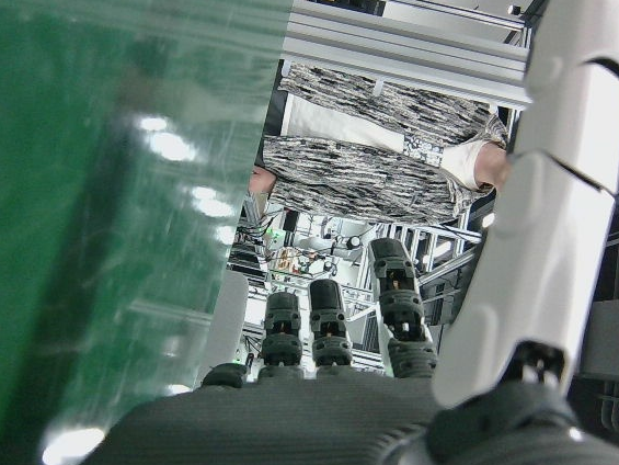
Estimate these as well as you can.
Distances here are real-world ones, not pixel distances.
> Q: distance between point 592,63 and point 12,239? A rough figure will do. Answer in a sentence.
That's roughly 10 cm.
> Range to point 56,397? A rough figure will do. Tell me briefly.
Depth: 11 cm.
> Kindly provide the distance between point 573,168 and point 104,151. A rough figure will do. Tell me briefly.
Close to 9 cm.
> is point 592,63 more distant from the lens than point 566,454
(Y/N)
Y
